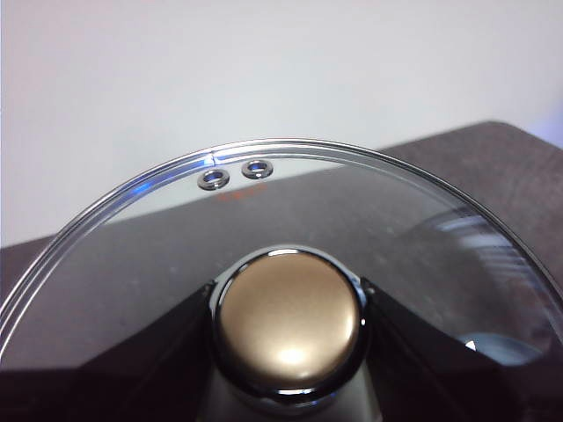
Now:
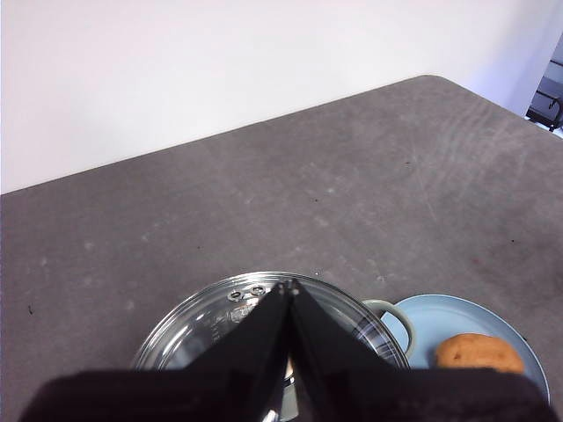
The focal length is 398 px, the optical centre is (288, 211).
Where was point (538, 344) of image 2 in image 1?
out of view
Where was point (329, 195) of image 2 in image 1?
[389, 233]
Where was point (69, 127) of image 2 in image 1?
hidden
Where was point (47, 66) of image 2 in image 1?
[151, 116]
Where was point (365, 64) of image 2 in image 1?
[428, 111]
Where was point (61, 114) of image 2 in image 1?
[158, 156]
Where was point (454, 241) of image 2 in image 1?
hidden
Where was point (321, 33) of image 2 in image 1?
[385, 85]
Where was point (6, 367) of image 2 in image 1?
hidden
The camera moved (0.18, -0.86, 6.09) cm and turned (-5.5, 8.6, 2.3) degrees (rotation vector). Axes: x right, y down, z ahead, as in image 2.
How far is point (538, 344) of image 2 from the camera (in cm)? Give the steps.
Same point in image 1: out of view, so can't triangulate
Estimated depth ≈ 51.8 cm
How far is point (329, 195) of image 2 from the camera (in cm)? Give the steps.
Same point in image 1: (389, 233)
Lens distortion: small
Without the rotation = (389, 233) rotated by (5.5, -8.6, -2.3) degrees = (327, 192)
Parallax in y = 192 - 195 = -3 px, too small to triangulate
Estimated depth ≈ 72.3 cm
